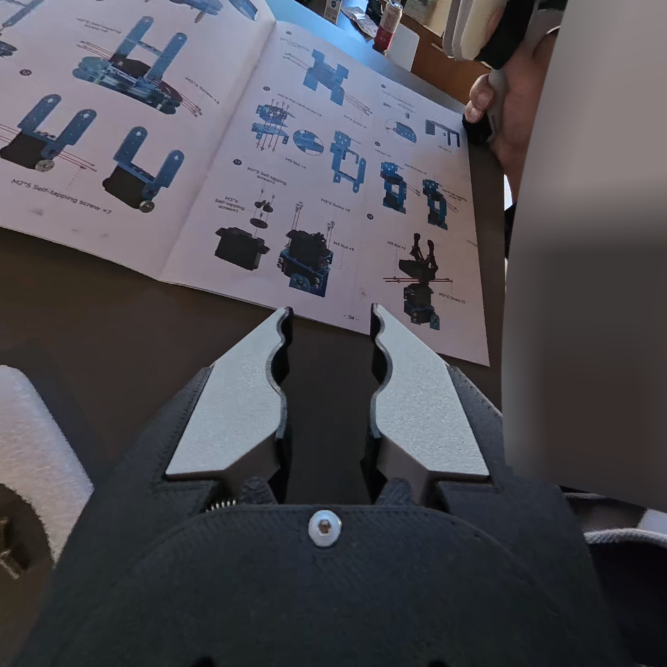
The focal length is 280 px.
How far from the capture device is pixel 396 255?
0.665ft

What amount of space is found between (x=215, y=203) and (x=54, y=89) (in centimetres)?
9.8

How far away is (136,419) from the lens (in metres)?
0.120

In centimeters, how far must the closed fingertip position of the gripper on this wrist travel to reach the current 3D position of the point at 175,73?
18.3

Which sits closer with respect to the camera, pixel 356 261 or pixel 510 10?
pixel 356 261

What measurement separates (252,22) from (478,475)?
34.4 cm

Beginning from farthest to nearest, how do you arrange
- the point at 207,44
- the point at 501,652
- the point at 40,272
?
the point at 207,44 → the point at 40,272 → the point at 501,652

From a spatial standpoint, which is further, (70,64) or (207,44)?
(207,44)

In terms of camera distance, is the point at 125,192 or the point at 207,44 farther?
the point at 207,44

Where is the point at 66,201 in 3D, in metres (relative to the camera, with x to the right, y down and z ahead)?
(-0.126, -0.062, 0.131)

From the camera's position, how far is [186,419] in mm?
75

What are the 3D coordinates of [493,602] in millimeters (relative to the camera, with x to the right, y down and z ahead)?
(24, 40, 42)

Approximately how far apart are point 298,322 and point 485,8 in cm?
27.9

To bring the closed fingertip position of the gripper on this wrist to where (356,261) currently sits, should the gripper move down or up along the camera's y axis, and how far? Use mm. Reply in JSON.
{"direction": "up", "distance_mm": 34}

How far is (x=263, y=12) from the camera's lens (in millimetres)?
240

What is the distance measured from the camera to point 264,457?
0.227 ft

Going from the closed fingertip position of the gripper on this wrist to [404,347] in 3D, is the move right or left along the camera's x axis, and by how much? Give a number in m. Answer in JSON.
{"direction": "right", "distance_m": 0.026}

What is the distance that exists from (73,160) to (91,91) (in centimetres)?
5.1

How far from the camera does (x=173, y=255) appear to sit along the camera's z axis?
0.148m

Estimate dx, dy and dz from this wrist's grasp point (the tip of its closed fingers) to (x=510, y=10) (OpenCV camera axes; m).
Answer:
(0.134, -0.229, 0.059)

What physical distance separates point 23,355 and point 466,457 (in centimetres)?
16.8

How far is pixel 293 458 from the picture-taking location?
0.441 ft

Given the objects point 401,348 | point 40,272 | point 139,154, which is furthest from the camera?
point 139,154

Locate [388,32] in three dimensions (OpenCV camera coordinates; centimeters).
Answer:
(21.0, -114.6, 106.7)

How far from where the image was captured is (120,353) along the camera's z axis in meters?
0.127

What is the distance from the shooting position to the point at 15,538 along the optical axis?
97 mm

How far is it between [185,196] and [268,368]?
0.129 m
